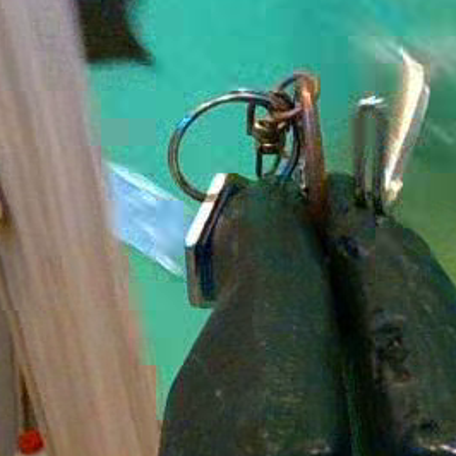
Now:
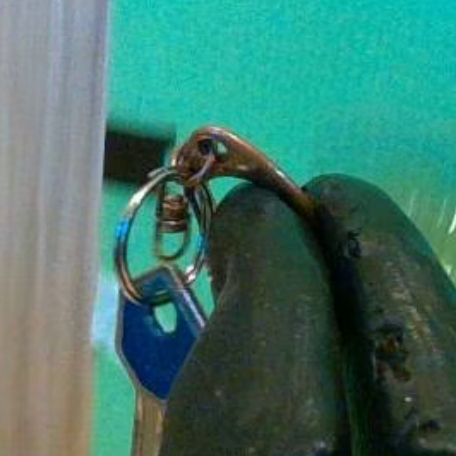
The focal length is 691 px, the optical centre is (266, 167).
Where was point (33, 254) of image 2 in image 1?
[94, 191]
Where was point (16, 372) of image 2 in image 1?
[107, 307]
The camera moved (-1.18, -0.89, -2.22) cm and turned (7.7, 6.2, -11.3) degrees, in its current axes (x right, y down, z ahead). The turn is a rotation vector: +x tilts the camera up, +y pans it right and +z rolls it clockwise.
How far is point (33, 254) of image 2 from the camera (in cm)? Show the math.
Same point in image 1: (94, 191)
Lens distortion: small
Corrected for the turn = (94, 191) rotated by (-7.7, -6.2, 11.3) degrees = (-1, 243)
Shift in x = -1 - 33 = -34 px
Pixels from centre = -1 - 266 = -267 px
Depth = (focal length * move right - pixels from centre * move ahead) / shift = (691 * (-1.18) - (-267) * (-2.22)) / (-34) = (-815.38 - 592.74) / (-34) = -1408.12 / (-34) = 41.4 cm
